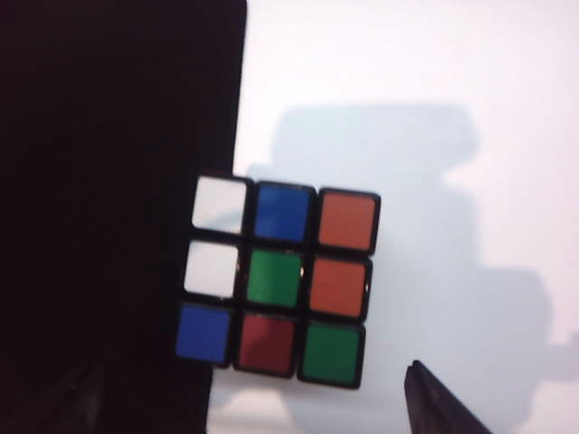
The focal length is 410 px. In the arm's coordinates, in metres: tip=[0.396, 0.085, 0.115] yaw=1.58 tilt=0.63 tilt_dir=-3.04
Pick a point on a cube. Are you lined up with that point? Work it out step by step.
Cube: pixel (332, 357)
Going straight down, the gripper lands at: (270, 349)
Gap right in the picture ≈ 0.018 m
Gap up in the picture ≈ -0.001 m
Picture right, in the arm's axes = (cos(yaw), sin(yaw)) = (cos(1.58), sin(1.58)) = (-0.009, 1.000)
Picture up, in the arm's axes = (-sin(yaw), cos(yaw)) = (-1.000, -0.009)
Move = gap right * picture right + gap up * picture up = 0.018 * (-0.009, 1.000) + (-0.001) * (-1.000, -0.009) = (0.001, 0.018) m
Goal = tip + move = (0.396, 0.085) + (0.001, 0.018) = (0.397, 0.103) m
Distance to move = sqrt(0.001^2 + 0.018^2) = 0.018 m
Lined up (within 0.02 m)? 0.018 < 0.02, so yes
